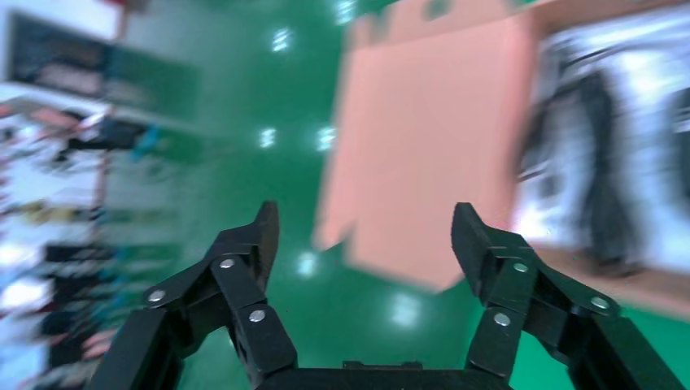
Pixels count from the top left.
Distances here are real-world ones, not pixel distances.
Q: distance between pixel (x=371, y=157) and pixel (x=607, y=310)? Approximately 33.5 centimetres
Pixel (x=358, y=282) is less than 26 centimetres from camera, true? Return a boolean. False
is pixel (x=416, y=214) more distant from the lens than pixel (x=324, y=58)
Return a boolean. False
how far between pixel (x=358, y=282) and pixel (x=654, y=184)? Approximately 33.2 centimetres
